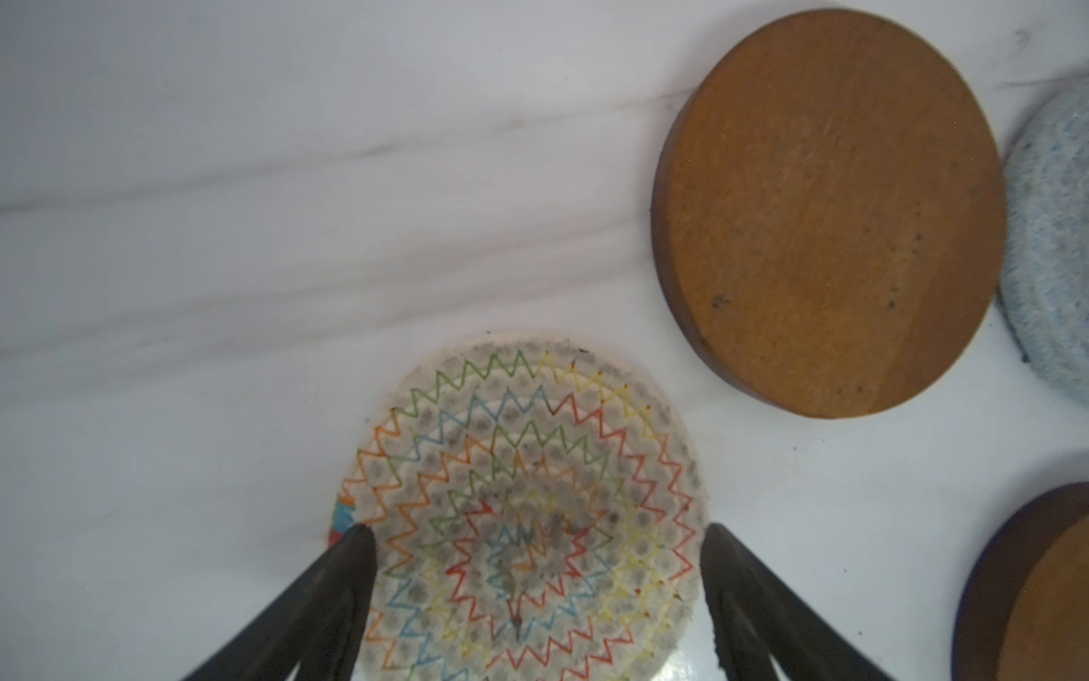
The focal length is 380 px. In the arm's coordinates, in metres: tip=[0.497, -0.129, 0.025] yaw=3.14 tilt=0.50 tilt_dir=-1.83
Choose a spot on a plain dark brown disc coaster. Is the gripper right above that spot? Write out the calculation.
Plain dark brown disc coaster: at (830, 211)
Where the gripper would land: (535, 530)
Error right in the picture ~ 0.080 m
Error up in the picture ~ 0.080 m
Picture right, in the arm's axes = (cos(yaw), sin(yaw)) = (cos(3.14), sin(3.14)) = (-1.000, 0.002)
Picture up, in the arm's axes = (-sin(yaw), cos(yaw)) = (-0.002, -1.000)
Move = error right * picture right + error up * picture up = 0.080 * (-1.000, 0.002) + 0.080 * (-0.002, -1.000) = (-0.080, -0.080) m
Target = tip + move = (0.497, -0.129) + (-0.080, -0.080) = (0.417, -0.209) m
Length of the move = sqrt((-0.080)**2 + (-0.080)**2) = 0.113 m
Lined up (within 0.02 m)? 0.113 >= 0.02, so no
